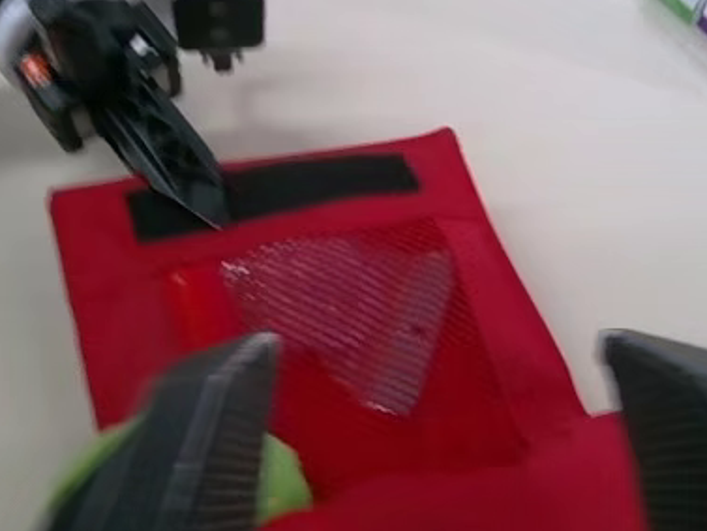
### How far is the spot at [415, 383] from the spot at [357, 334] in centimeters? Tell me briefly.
Close to 3.0 cm.

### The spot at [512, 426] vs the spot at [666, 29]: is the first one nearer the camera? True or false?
True

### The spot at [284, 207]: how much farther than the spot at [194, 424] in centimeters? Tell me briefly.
It's 24.6 cm farther away.

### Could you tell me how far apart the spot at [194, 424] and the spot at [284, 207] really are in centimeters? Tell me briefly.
I get 24.9 cm.

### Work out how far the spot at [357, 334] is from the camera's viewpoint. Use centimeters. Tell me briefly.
I'd estimate 28.0 cm.

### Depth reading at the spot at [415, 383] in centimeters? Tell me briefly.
That's 27.0 cm.

